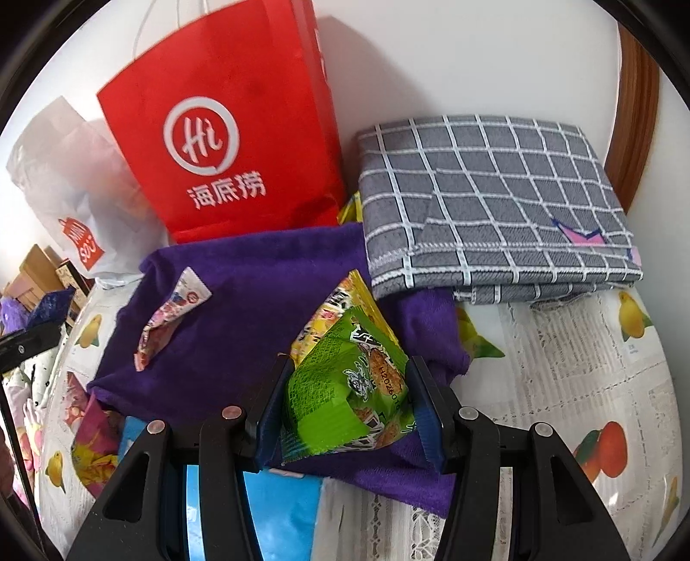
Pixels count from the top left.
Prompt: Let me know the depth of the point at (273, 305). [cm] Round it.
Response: 24 cm

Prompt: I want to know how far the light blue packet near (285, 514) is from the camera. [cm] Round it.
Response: 9 cm

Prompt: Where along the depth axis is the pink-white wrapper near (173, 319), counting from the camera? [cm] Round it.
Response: 23 cm

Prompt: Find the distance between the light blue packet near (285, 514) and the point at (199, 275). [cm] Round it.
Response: 27 cm

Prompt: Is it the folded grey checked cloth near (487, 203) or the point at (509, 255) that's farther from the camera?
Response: the folded grey checked cloth near (487, 203)

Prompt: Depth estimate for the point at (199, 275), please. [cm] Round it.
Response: 28 cm

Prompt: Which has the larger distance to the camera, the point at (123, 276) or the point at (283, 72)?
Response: the point at (123, 276)

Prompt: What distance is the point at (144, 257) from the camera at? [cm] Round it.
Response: 29 cm

